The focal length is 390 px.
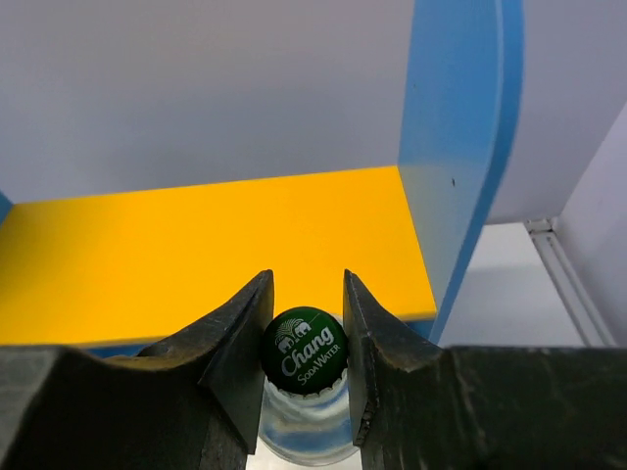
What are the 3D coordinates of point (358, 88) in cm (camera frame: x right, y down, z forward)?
(5.1, -20.2, 53.6)

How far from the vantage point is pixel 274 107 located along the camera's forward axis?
0.552m

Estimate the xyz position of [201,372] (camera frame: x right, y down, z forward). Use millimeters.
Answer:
(-20, 23, 63)

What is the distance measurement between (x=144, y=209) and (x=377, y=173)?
286mm

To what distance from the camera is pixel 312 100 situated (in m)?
0.546

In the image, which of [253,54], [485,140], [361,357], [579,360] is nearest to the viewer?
[579,360]

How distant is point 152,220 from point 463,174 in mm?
353

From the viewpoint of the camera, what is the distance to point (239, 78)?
51.5cm

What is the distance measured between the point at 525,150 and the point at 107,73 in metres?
0.635

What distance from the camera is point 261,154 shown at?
61.5 centimetres

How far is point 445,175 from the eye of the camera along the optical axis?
0.952ft

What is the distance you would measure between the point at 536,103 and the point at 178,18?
1.645 feet

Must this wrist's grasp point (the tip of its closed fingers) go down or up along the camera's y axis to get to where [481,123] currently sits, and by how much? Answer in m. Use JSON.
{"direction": "up", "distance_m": 0.080}

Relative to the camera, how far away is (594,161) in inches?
25.17

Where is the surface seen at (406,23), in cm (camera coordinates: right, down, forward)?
(10.4, -25.8, 47.1)

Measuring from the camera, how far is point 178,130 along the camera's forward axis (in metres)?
0.573

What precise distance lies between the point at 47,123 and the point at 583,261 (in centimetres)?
90.9

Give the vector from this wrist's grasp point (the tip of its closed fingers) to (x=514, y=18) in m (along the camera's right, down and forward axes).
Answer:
(0.097, -0.121, 0.032)

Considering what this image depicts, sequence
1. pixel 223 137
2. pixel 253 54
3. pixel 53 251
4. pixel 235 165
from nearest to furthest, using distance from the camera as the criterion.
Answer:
pixel 53 251 → pixel 253 54 → pixel 223 137 → pixel 235 165

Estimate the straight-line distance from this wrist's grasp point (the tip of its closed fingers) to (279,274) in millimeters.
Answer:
243

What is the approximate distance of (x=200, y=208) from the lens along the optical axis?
45.6 cm

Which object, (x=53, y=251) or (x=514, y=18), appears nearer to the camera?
(x=514, y=18)

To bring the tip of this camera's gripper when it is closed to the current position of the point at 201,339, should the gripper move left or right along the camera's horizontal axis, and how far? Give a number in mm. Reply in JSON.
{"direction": "left", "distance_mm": 20}

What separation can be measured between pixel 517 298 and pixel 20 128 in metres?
0.823

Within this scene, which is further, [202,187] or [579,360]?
[202,187]

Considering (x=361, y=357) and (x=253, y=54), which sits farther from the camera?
(x=253, y=54)

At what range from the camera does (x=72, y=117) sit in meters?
0.547
